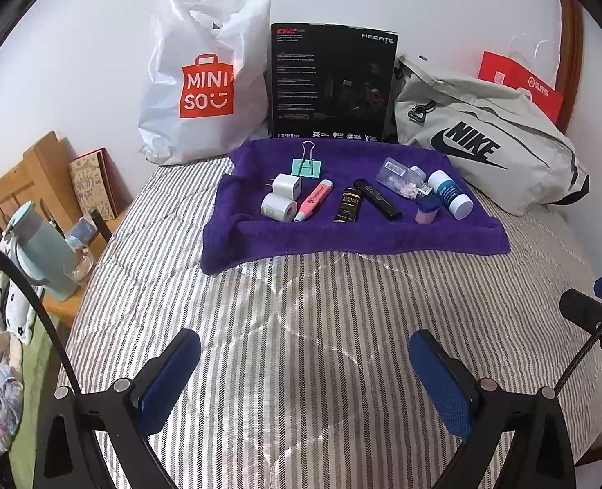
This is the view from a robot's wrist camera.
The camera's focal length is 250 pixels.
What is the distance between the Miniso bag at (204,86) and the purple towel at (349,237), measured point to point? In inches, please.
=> ~11.8 inches
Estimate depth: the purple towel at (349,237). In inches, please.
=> ~9.7 inches
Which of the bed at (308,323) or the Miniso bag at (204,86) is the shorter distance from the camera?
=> The bed
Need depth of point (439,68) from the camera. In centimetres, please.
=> ~30.9 centimetres
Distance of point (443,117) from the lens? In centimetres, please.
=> ~34.6 centimetres
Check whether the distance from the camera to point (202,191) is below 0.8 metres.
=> Yes
